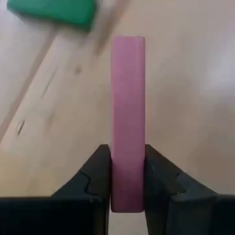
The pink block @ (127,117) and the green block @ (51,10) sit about 5 inches from each other.
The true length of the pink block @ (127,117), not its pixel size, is 3 inches.
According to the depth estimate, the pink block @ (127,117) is 3 inches from the camera.
